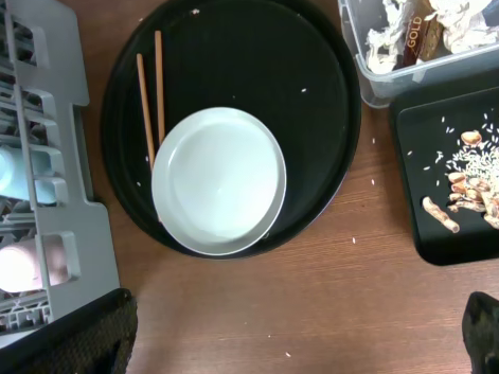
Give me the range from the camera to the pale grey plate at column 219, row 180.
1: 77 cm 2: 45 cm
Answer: 2
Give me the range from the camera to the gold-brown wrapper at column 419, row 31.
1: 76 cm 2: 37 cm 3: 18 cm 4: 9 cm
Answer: 2
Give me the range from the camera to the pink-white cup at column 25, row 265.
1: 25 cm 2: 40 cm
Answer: 2
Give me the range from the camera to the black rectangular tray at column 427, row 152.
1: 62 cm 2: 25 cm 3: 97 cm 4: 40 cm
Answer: 4
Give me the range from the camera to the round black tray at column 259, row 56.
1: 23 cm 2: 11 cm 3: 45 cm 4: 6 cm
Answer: 3
